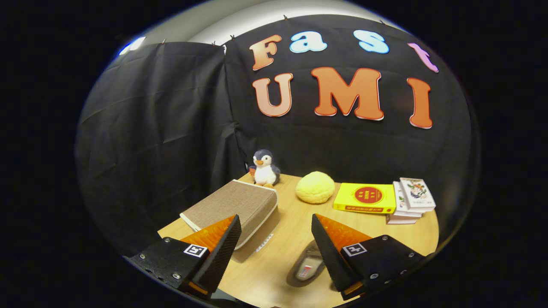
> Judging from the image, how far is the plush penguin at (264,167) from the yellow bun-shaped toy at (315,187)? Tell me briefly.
It comes to 28.8 centimeters.
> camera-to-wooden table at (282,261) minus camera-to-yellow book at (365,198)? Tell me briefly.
My estimate is -16.9 centimeters.
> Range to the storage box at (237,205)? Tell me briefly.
Somewhere near 37.8 centimeters.
